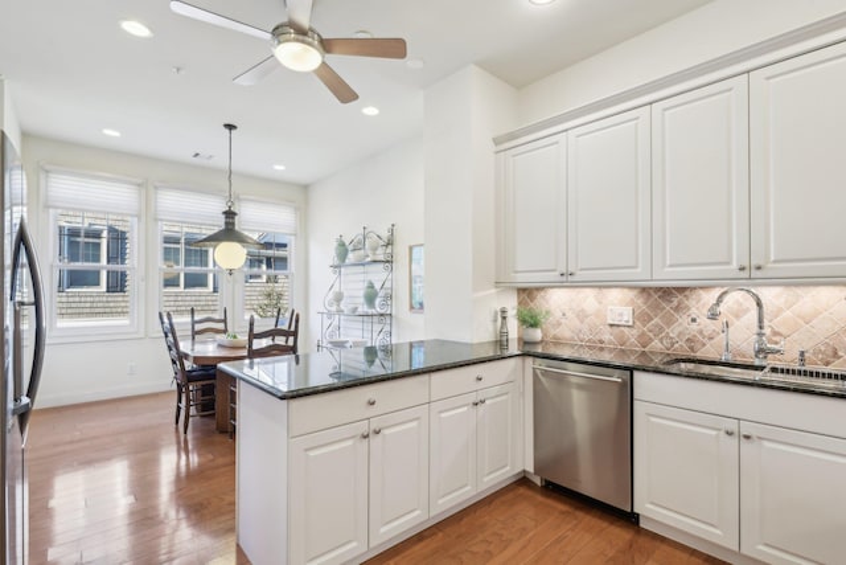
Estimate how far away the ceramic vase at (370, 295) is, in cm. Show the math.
Edge pixels: (373, 282), (367, 308)
Real span: about 30.4 cm
Span in pixels = sqrt((373 - 367)^2 + (308 - 282)^2) = 27 px
Focal length: about 420 px
Distance = focal length * real span / span in pixels = 420 * 30.4 / 27 = 472.9 cm
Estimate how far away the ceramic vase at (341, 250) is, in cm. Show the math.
Edge pixels: (340, 236), (342, 264)
Real span: about 36.1 cm
Span in pixels = sqrt((342 - 340)^2 + (264 - 236)^2) = 28 px
Distance = focal length * real span / span in pixels = 420 * 36.1 / 28 = 541.5 cm
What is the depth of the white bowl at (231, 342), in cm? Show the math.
Edge pixels: (216, 342), (247, 343)
Real span: about 30.1 cm
Span in pixels = sqrt((247 - 216)^2 + (343 - 342)^2) = 31 px
Distance = focal length * real span / span in pixels = 420 * 30.1 / 31 = 407.8 cm
